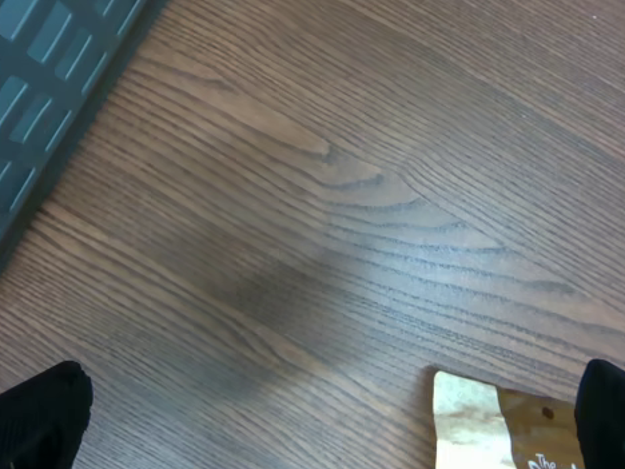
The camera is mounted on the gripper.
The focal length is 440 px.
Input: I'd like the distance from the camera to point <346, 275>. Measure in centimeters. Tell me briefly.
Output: The depth of point <346, 275> is 28.5 centimeters.
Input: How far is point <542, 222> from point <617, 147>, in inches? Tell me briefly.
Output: A string stretched from point <542, 222> to point <617, 147> would measure 3.0 inches.
